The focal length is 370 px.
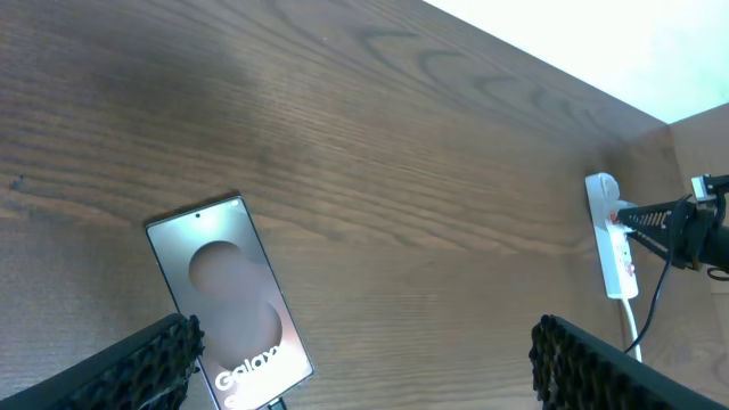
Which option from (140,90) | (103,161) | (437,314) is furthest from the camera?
(437,314)

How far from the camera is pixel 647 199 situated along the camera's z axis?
75.7 cm

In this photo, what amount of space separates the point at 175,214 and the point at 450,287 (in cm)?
29.2

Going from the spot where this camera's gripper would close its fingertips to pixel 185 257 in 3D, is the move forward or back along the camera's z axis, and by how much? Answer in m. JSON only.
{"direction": "forward", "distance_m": 0.185}

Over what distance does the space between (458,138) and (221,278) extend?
0.342 metres

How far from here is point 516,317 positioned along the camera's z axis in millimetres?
468

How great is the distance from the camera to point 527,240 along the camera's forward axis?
0.516 m

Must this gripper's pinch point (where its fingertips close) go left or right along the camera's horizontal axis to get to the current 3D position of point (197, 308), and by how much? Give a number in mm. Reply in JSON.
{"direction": "left", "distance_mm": 127}

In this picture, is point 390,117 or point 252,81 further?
point 390,117

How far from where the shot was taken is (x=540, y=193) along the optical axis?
0.560 metres

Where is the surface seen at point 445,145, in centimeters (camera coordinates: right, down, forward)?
(10.0, -7.8, 47.4)

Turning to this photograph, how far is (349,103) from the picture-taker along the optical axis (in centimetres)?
40.8

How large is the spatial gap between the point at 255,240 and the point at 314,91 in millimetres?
173

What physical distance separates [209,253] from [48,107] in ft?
0.504

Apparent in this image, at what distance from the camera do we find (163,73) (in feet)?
1.024

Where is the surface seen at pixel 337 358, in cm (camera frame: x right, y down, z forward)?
(-2.7, 13.8, 33.3)

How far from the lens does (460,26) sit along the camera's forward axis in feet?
1.810

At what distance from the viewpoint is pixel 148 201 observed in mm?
284

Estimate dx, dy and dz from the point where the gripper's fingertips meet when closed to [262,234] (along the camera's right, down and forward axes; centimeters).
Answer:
(-9.1, -0.9, 22.9)

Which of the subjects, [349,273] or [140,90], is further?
[349,273]

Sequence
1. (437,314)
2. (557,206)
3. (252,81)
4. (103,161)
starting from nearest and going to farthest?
(103,161), (252,81), (437,314), (557,206)

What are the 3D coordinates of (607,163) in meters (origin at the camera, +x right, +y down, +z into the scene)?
(0.458, -0.081, 0.700)

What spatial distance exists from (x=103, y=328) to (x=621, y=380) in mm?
297

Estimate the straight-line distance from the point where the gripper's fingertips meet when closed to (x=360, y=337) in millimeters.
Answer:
270

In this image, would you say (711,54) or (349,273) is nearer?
(349,273)

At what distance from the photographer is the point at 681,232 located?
48.1 cm

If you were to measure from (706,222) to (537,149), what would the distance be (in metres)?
0.231
